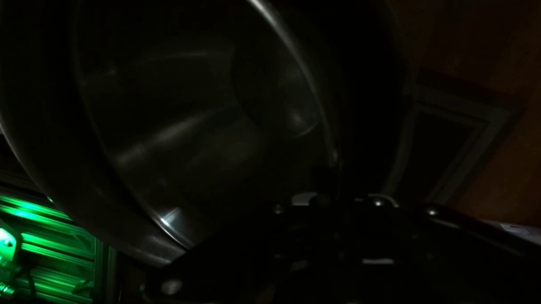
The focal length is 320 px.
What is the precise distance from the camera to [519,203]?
1.415m

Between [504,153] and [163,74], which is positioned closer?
[163,74]

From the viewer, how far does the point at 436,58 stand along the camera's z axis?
1172 mm

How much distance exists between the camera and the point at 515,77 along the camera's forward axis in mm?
1172

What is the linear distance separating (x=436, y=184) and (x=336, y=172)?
1434 millimetres

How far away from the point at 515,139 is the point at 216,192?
143.7 cm

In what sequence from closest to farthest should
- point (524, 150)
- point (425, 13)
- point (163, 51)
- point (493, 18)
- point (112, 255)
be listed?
point (163, 51) < point (425, 13) < point (112, 255) < point (493, 18) < point (524, 150)

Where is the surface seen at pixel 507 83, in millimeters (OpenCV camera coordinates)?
(864, -251, 1183)

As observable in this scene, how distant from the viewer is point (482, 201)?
142.4 cm

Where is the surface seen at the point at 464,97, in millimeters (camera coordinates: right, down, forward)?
(732, -206, 1222)

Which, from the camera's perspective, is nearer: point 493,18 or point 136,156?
point 136,156

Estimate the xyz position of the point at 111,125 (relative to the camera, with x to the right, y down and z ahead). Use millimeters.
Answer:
(-119, -20, 243)

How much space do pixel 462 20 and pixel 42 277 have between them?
1358mm

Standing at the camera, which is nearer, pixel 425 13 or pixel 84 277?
pixel 425 13

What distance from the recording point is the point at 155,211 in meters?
0.243

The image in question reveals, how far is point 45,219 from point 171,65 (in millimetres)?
403

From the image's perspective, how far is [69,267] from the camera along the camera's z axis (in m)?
0.550

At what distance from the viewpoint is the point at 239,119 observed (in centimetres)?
25.6

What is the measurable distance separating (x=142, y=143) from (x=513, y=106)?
141.0 cm

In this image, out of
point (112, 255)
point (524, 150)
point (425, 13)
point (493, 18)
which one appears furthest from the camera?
point (524, 150)

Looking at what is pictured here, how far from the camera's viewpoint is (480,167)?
1.344 metres

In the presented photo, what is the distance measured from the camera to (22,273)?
511mm

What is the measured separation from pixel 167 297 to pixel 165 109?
19.2 centimetres
